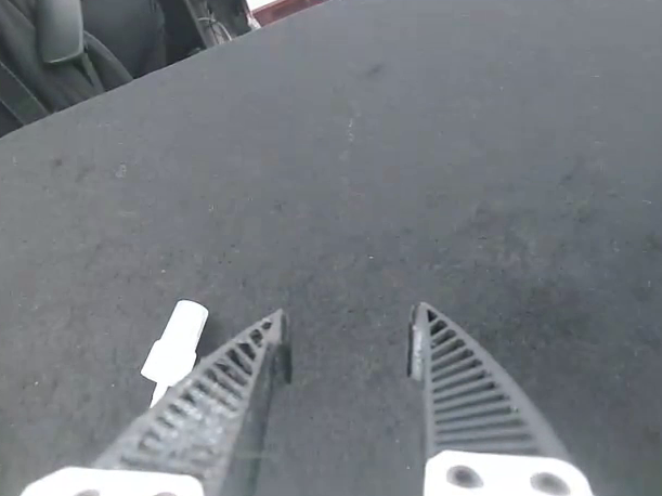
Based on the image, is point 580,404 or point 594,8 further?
point 594,8

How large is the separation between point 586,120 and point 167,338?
261 millimetres

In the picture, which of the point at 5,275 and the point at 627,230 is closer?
the point at 627,230

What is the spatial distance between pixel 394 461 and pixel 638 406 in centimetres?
10.3

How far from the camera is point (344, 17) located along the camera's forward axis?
37.6 centimetres

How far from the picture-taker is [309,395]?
0.234 metres

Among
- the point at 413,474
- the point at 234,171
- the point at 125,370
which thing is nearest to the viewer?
the point at 413,474

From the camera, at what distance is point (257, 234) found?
290 mm

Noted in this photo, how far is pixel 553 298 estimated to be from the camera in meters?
0.235

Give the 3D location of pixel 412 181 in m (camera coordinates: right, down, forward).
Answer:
(0.047, -0.039, 0.287)

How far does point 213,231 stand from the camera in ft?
0.977

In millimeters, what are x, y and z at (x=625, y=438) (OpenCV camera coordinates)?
(119, 77, 200)

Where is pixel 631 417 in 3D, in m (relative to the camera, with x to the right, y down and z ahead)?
(0.123, 0.070, 0.203)

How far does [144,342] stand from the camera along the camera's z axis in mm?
267

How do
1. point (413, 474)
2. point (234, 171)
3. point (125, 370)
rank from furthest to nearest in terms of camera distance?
1. point (234, 171)
2. point (125, 370)
3. point (413, 474)

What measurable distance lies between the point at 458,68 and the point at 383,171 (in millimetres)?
94

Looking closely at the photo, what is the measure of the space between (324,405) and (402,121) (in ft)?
0.593

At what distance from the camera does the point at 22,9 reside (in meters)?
0.675

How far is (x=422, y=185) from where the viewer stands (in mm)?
284

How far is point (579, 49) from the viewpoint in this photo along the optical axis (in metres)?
0.311

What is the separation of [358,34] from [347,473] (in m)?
0.297
